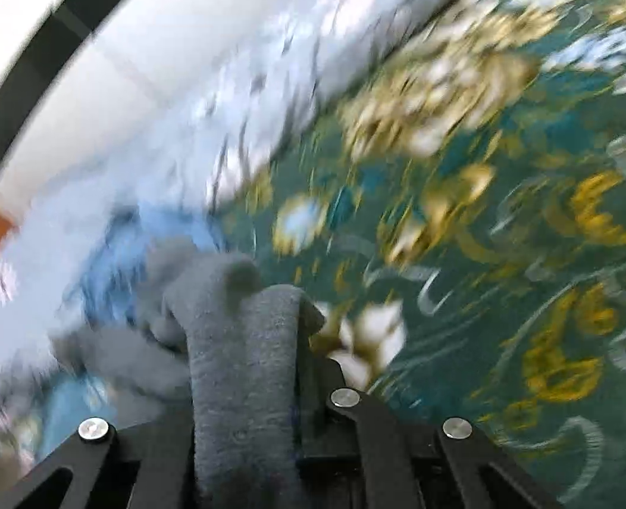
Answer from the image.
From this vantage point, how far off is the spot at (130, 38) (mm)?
1341
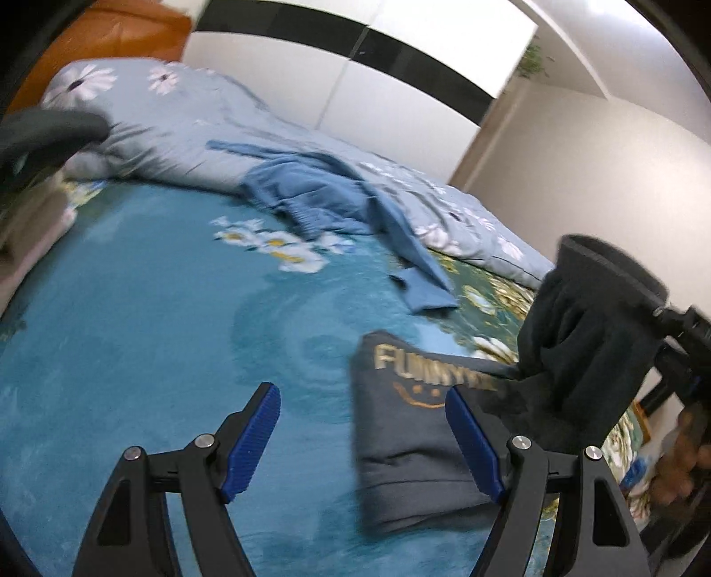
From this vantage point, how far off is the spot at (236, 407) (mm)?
188
